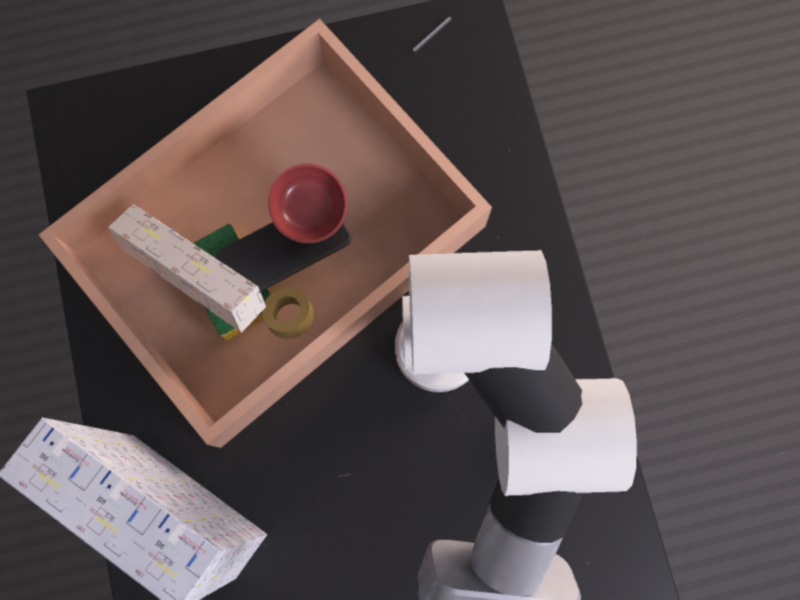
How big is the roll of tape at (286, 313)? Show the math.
Physical size: about 5.1 cm
Edge pixels: (267, 324), (308, 301)
Apparent size = sqrt((308 - 267)^2 + (324 - 301)^2) = 47 px
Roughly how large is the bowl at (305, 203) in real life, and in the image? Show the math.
Physical size: about 8.7 cm
Edge pixels: (268, 203), (347, 203)
Apparent size = 347 - 268 = 79 px
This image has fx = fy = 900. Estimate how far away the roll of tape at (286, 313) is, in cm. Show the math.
Distance = focal length * physical size / apparent size = 900 * 5.1 / 47 = 97.7 cm
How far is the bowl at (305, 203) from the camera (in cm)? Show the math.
Distance = focal length * physical size / apparent size = 900 * 8.7 / 79 = 99.1 cm
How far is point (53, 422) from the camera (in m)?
0.766
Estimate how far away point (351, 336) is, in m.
1.028
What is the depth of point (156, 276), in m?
1.050
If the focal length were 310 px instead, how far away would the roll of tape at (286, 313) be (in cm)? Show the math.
Distance = focal length * physical size / apparent size = 310 * 5.1 / 47 = 33.6 cm
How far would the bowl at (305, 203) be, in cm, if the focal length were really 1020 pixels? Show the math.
Distance = focal length * physical size / apparent size = 1020 * 8.7 / 79 = 112.3 cm
